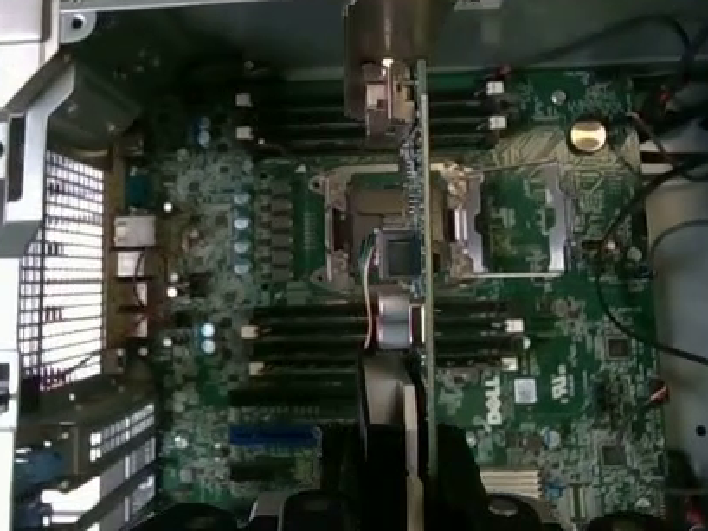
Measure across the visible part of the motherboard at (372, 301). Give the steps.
Actual size ≈ 30.5 cm
Edge pixels: (118, 301), (651, 301)
Size in pixels = 651 - 118 = 533 px
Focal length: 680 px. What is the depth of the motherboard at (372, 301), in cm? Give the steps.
Distance = focal length * actual size / size in pixels = 680 * 30.5 / 533 = 38.9 cm
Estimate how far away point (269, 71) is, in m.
0.404
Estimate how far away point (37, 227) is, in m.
0.278
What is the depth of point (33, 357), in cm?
27.3
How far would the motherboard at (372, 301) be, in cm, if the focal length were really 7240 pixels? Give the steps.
Distance = focal length * actual size / size in pixels = 7240 * 30.5 / 533 = 414.3 cm
